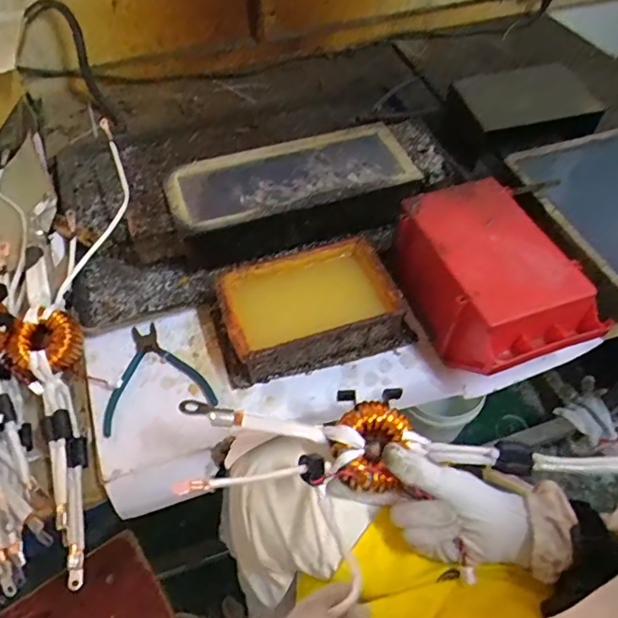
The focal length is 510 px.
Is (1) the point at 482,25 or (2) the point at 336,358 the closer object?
(2) the point at 336,358

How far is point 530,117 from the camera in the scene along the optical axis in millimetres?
1076

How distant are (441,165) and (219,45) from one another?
0.67 m

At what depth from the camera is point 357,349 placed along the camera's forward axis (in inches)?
24.48

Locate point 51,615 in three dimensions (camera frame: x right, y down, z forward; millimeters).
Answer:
(-300, 358, 598)

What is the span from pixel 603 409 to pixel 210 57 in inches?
50.30

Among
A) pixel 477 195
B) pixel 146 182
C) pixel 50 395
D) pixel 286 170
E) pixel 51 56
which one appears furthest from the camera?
pixel 51 56

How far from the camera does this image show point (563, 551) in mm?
414

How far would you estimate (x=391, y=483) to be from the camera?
454mm

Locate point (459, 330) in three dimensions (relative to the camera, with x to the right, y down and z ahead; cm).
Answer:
(17.3, 2.5, 58.7)

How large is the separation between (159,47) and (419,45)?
1.804ft

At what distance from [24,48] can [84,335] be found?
2.260ft

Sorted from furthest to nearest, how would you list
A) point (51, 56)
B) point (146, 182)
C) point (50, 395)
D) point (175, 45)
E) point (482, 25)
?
point (482, 25) > point (175, 45) > point (51, 56) > point (146, 182) > point (50, 395)

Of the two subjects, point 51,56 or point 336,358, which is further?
point 51,56

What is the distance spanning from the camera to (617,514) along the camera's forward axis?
1.406 feet

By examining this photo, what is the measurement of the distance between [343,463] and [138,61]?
3.266ft

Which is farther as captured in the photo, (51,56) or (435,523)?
(51,56)

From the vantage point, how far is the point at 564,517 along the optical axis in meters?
0.42

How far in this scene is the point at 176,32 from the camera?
1.07 metres

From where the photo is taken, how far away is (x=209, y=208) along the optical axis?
0.68 metres

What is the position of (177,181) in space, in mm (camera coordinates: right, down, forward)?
(-182, -176, 710)

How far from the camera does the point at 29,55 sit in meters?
0.99

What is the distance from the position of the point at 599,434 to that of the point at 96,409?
4.046 feet
